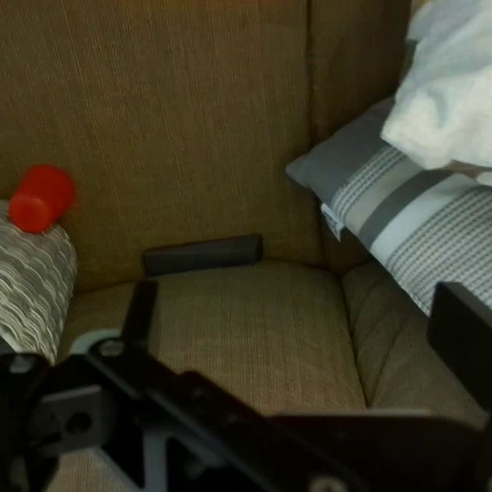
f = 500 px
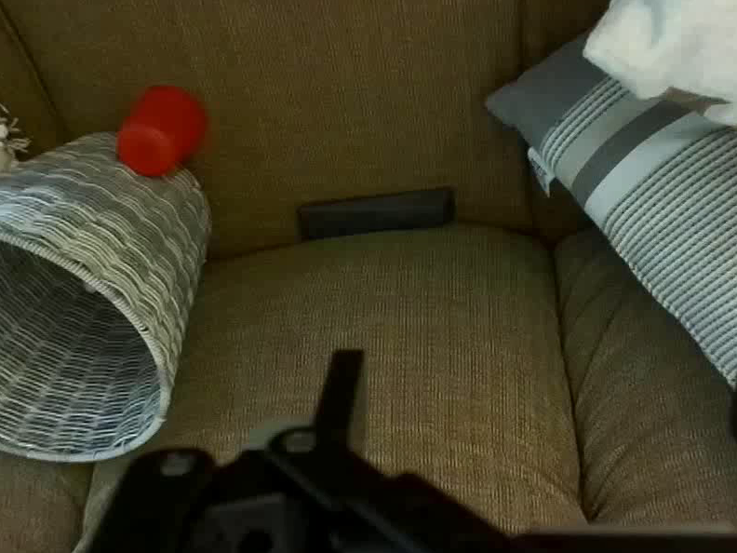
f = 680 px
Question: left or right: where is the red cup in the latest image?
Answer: left

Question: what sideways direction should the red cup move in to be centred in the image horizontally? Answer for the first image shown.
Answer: right

